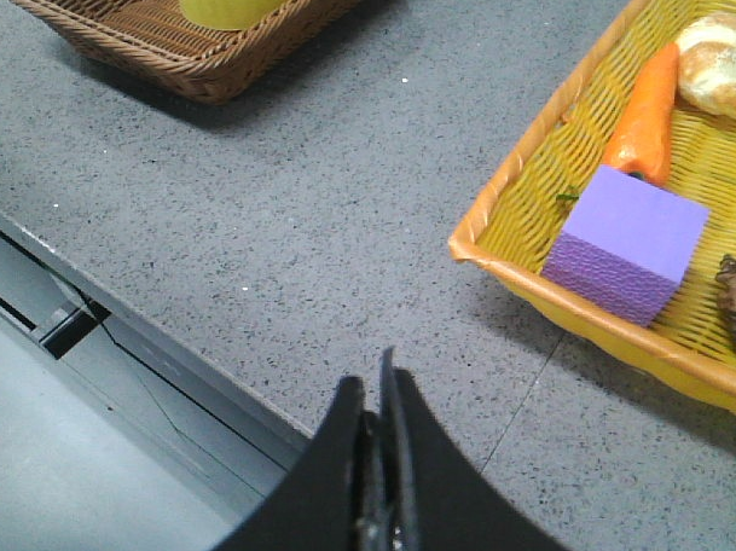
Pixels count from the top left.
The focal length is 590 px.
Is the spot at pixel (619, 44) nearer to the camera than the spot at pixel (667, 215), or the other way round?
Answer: The spot at pixel (667, 215)
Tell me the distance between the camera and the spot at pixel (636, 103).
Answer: Approx. 40.3 centimetres
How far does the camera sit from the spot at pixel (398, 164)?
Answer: Approx. 43.9 centimetres
